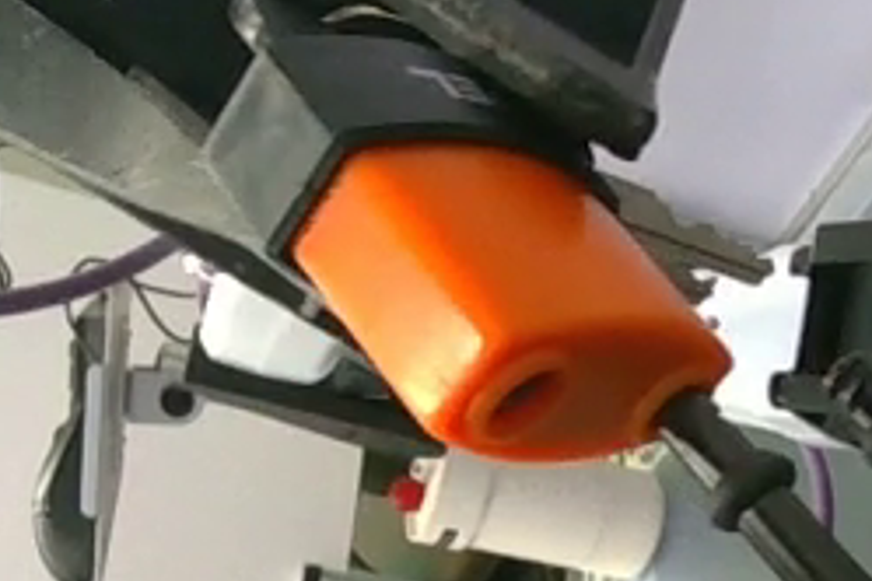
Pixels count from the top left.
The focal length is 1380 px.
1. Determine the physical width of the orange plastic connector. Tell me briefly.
My estimate is 40mm.
